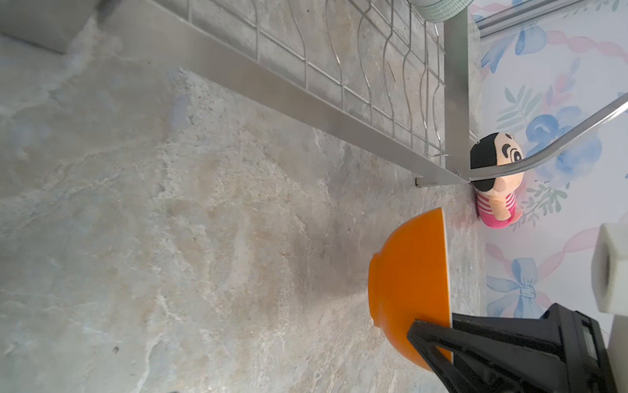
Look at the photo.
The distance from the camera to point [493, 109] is 74.5 centimetres.
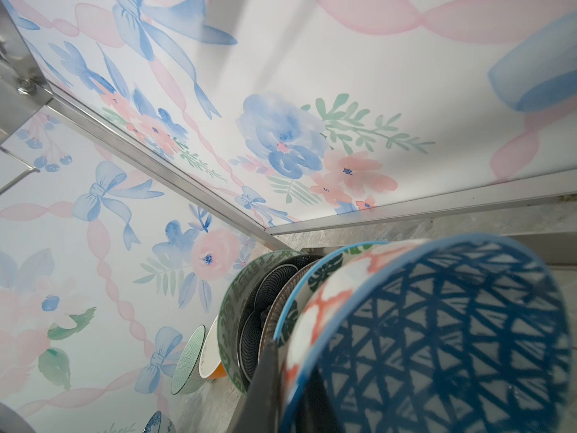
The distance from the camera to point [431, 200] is 27.8 centimetres.
